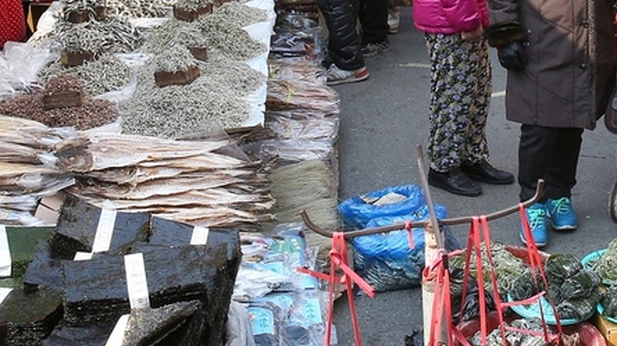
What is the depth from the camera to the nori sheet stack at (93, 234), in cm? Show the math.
Edge pixels: (58, 211), (147, 234)
Real size across the line of sight ≈ 29.1 cm
Apparent size = √((147 - 58)² + (234 - 211)²) = 92 px
Focal length ≈ 1270 px
Depth = focal length × real size / apparent size = 1270 × 29.1 / 92 = 401.7 cm
